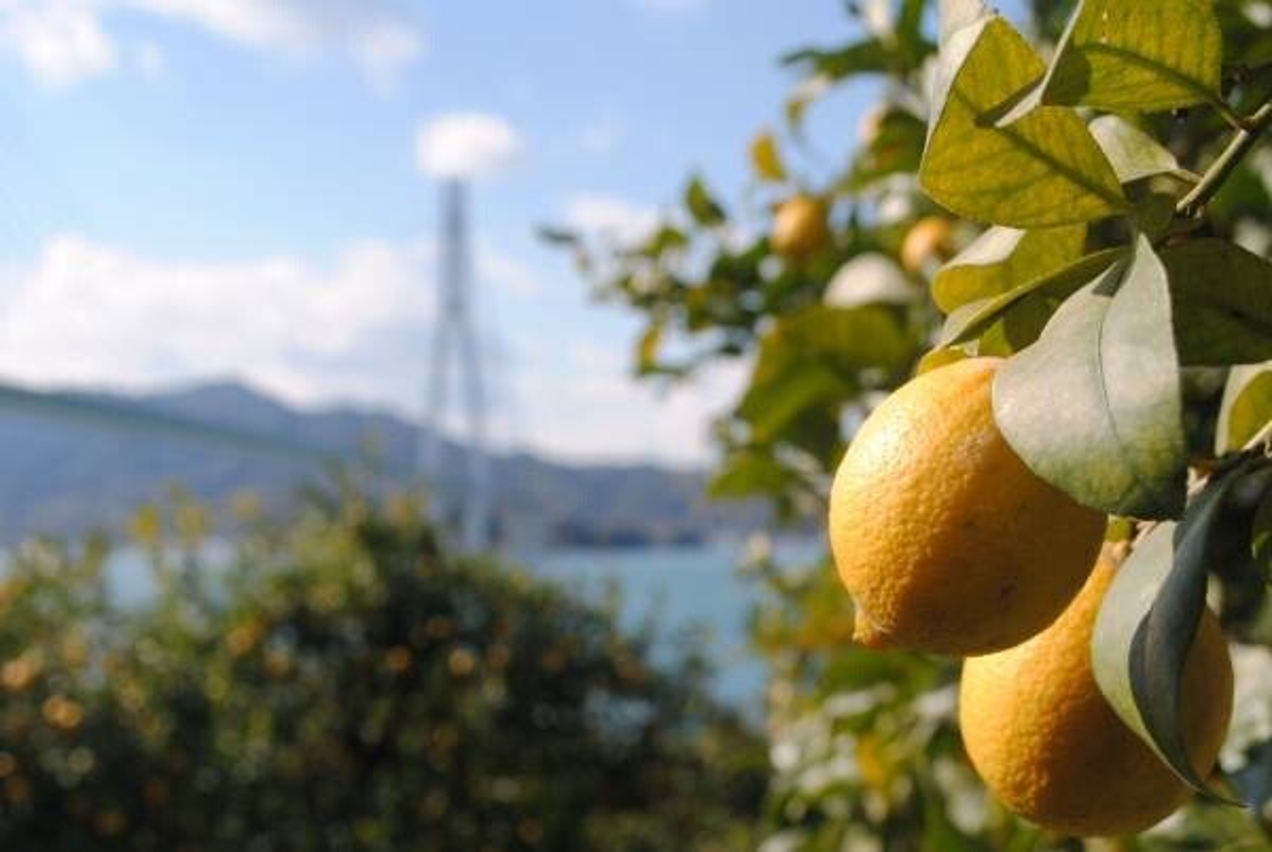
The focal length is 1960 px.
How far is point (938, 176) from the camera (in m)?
0.448
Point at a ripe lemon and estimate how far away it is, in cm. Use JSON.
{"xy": [952, 524], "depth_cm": 45.3}
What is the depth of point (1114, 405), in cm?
38.4
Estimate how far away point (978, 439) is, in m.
0.454
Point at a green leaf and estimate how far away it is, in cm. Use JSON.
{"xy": [1160, 624], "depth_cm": 41.2}
